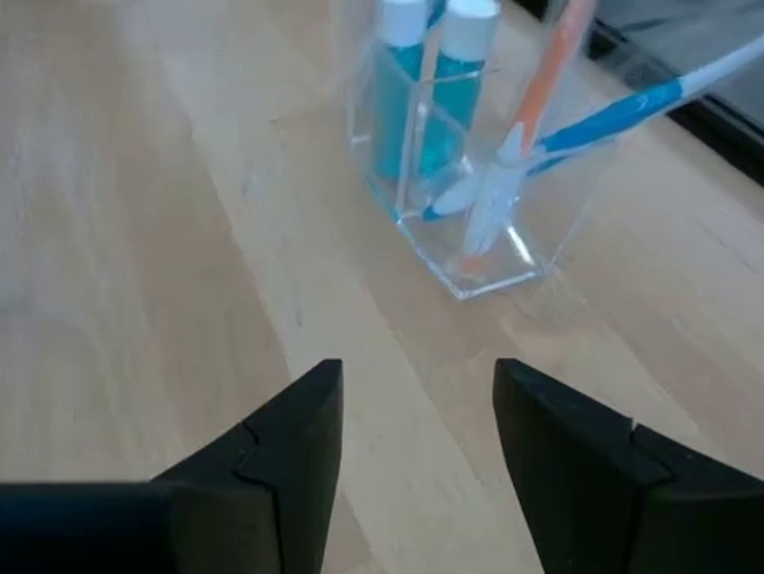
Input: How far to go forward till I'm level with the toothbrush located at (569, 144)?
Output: Something like 4.2 in.
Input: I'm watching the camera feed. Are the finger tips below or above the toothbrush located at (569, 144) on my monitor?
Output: In the picture, the finger tips are below the toothbrush located at (569, 144).
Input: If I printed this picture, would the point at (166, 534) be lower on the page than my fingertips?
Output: Yes.
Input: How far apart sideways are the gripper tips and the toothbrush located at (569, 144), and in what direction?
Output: Something like 2.6 in to the right.
